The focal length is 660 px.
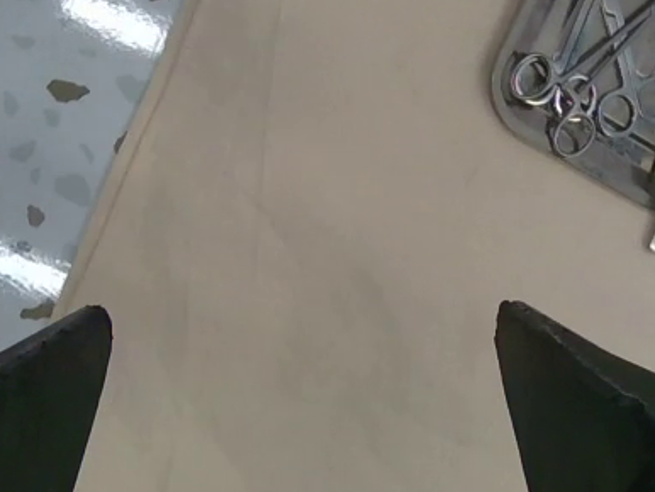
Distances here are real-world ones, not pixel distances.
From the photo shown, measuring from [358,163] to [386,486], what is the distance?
0.193m

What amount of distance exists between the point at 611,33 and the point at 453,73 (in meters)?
0.102

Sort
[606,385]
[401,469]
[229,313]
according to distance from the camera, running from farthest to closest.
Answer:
[401,469] → [229,313] → [606,385]

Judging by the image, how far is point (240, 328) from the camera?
1.203 feet

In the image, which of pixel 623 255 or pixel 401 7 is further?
pixel 623 255

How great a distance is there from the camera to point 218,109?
34.3 cm

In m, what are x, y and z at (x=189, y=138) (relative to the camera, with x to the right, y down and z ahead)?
(-0.072, -0.056, 0.343)

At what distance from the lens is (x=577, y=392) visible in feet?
0.332

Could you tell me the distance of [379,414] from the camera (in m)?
0.393

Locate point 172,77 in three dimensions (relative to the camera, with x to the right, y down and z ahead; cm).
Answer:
(-7.9, -8.7, 33.6)

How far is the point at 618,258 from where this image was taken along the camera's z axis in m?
0.407

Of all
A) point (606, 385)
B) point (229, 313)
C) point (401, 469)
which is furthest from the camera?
point (401, 469)

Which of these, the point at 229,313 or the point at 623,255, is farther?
the point at 623,255

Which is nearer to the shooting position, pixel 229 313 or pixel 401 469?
pixel 229 313

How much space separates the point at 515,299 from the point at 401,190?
99mm

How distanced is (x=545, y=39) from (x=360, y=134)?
121mm

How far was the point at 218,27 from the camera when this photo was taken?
1.101ft

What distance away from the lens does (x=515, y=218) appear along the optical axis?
0.388 m

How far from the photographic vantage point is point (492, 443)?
1.352 feet

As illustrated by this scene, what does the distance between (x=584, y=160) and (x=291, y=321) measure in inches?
7.77

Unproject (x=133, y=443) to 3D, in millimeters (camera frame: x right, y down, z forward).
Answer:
(-105, 107, 366)

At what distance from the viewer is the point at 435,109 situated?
366mm

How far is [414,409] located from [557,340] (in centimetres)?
29.4
